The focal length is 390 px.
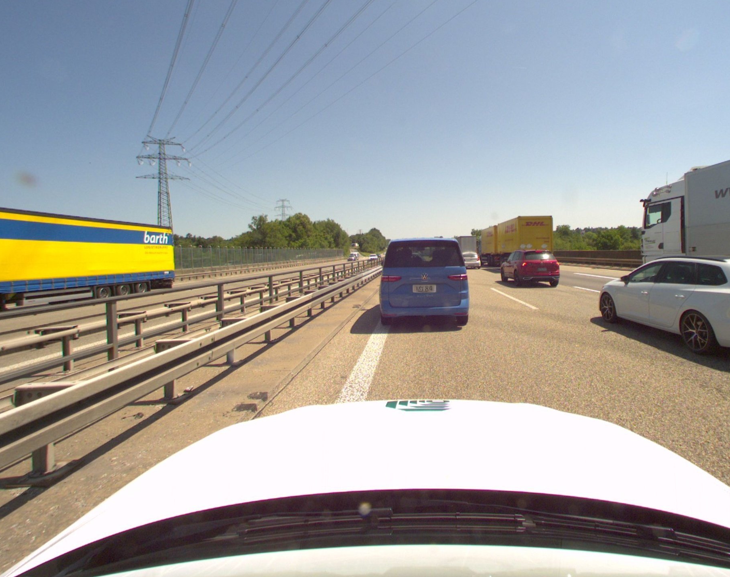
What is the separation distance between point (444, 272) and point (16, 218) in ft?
57.7

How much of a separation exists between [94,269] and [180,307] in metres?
15.3

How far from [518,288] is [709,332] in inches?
421

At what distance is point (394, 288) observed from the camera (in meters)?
7.90

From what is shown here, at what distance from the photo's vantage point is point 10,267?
650 inches

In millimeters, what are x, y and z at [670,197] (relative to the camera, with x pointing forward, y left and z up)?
(10305, -9053, 2612)

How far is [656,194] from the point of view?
10878mm

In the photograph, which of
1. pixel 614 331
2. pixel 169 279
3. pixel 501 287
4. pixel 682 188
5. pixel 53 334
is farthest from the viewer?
pixel 169 279

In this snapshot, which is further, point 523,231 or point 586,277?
point 523,231

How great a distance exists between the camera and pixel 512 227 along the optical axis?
93.8ft

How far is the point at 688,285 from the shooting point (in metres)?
5.47

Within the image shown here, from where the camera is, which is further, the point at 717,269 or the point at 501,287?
the point at 501,287

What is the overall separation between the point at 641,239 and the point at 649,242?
0.94 feet

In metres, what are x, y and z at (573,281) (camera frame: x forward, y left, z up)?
(18.07, -10.29, 0.33)

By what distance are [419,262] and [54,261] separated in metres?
17.5

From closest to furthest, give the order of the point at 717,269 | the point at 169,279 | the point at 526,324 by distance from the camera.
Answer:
1. the point at 717,269
2. the point at 526,324
3. the point at 169,279

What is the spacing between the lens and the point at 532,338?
6.63 meters

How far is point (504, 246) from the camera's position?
31.7 metres

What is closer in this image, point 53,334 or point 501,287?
point 53,334

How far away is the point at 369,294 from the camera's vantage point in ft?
46.7

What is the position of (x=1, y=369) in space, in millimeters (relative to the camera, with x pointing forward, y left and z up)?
(7088, 5641, -1202)

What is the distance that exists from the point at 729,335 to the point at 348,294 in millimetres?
11205

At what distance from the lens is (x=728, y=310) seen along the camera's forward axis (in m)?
4.71
